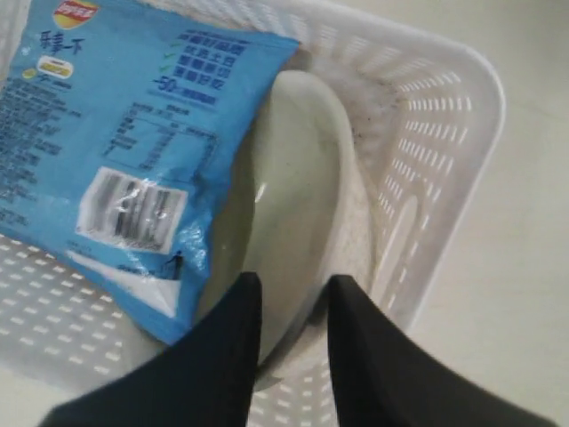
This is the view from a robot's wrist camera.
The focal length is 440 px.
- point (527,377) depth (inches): 8.9
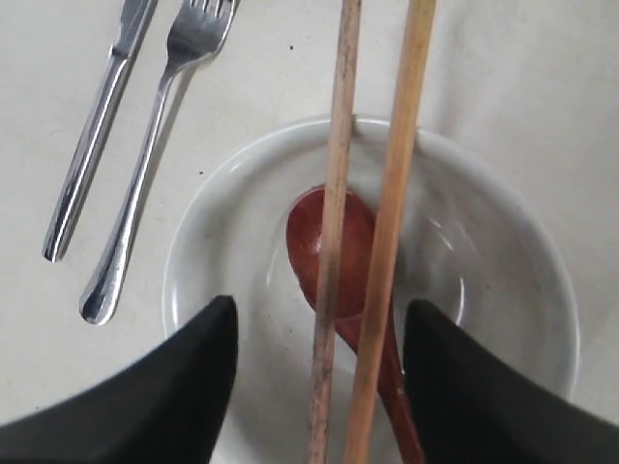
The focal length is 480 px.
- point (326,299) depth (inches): 5.5
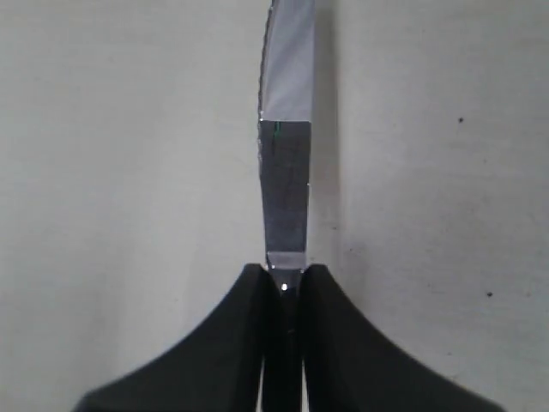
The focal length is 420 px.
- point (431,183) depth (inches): 6.3
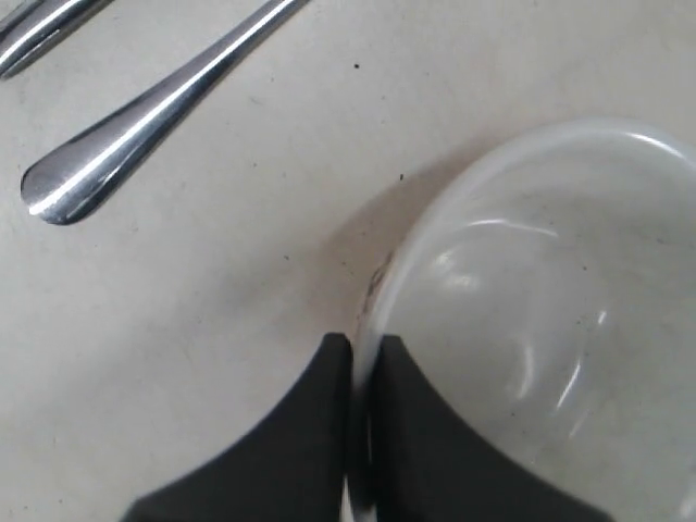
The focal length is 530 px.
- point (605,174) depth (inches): 5.6
